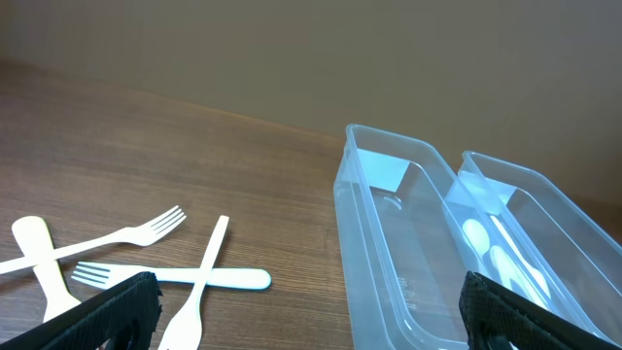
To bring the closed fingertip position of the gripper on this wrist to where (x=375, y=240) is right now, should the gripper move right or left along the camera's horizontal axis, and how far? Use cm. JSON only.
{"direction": "right", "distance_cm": 4.8}

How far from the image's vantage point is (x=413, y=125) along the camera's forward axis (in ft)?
2.032

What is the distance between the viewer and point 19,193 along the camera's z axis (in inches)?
12.10

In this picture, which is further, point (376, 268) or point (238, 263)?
point (238, 263)

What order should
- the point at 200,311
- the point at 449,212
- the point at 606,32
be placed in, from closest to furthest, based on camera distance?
the point at 200,311 < the point at 449,212 < the point at 606,32

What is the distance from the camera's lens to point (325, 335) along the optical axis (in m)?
0.270

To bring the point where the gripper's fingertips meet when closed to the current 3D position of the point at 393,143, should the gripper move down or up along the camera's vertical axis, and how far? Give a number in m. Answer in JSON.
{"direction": "up", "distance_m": 0.079}

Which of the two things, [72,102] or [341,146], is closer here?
[72,102]

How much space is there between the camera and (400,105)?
595mm

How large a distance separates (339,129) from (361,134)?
192 millimetres

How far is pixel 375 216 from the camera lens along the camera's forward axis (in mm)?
262

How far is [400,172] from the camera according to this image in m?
0.468

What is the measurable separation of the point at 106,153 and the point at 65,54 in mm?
278

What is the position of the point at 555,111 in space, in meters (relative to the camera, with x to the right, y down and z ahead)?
(0.472, -0.125, 0.605)

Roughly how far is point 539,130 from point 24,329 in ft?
2.619

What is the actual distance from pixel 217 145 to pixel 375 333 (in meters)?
0.354

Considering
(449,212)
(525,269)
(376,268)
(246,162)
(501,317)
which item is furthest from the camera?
(246,162)

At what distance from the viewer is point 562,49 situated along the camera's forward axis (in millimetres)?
540

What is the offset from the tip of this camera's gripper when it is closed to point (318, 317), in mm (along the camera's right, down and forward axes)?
(6, 94, 187)

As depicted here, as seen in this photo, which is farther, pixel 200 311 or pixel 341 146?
pixel 341 146

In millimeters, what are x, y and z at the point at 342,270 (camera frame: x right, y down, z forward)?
(32, 101, 337)

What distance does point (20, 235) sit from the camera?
265 mm

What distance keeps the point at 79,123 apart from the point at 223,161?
0.203 meters

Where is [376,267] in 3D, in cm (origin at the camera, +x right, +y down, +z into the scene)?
(4.8, 6.9, 23.7)

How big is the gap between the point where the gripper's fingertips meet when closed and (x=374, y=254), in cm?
16.0

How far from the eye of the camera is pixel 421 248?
40.7 cm

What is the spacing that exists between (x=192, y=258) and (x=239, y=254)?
4.5 centimetres
